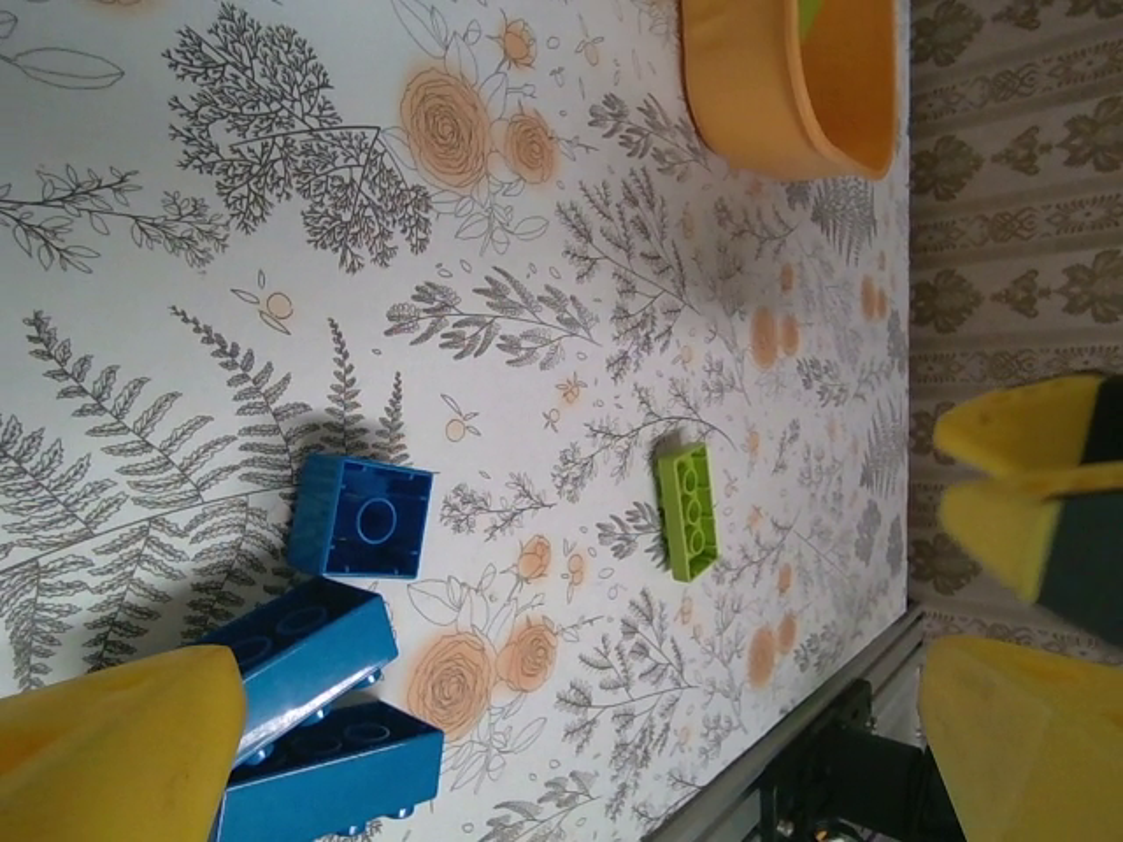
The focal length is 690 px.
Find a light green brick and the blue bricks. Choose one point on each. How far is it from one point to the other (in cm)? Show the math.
Light green brick: at (686, 509), depth ≈ 33.7 cm
Blue bricks: at (325, 642), depth ≈ 16.8 cm
Offset in the image plane ≈ 11.9 cm
Depth offset = 33.7 - 16.8 = 16.9 cm
Distance = sqrt(offset in the image plane^2 + depth offset^2) = sqrt(11.9^2 + 16.9^2) = 20.7 cm
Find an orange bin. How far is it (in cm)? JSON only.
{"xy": [790, 106], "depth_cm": 31.4}
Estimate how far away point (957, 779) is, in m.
0.09
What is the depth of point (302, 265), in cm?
19.5
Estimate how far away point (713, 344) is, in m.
0.38
